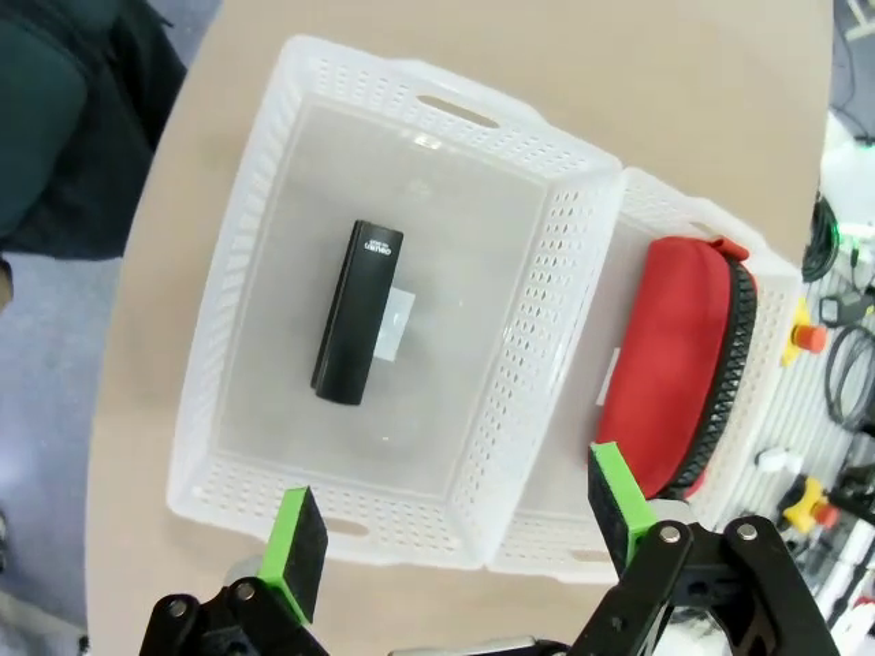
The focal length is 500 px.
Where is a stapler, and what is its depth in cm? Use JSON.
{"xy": [357, 312], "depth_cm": 29.1}
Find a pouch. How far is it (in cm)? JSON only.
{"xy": [670, 361], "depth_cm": 33.4}
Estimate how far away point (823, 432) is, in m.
0.690
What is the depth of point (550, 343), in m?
0.312
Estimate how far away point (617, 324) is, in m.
0.388
